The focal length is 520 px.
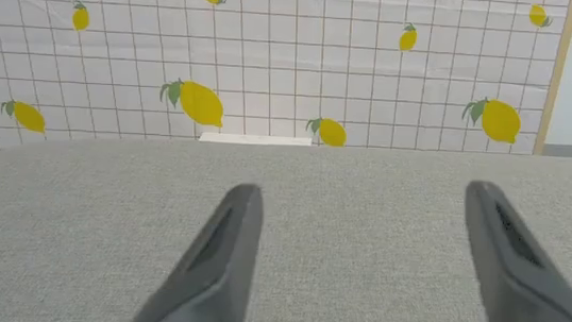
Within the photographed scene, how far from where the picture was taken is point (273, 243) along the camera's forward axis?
1.153 feet

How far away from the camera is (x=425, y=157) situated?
487 millimetres

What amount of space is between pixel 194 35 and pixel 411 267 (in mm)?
752

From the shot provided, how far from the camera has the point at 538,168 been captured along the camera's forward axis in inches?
18.46

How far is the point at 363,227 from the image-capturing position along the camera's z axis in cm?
36.5

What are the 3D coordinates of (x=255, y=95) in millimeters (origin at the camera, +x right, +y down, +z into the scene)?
(-56, -128, 1014)

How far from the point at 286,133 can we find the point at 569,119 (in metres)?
0.64

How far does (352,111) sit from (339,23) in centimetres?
17.2

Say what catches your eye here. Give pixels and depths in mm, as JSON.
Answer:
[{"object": "lemon-print panel", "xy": [218, 64], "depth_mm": 992}]

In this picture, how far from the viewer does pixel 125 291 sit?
1.040ft

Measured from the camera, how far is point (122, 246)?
35.8 centimetres

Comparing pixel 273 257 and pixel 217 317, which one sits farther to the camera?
pixel 273 257

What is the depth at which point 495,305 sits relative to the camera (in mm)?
82

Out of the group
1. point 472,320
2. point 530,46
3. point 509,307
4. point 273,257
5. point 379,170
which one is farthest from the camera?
point 530,46

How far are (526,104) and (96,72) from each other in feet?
2.73

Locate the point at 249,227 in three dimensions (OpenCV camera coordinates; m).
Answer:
(-0.007, 0.012, 0.098)

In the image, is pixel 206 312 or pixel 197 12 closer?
pixel 206 312

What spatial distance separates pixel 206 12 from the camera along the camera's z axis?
0.95m
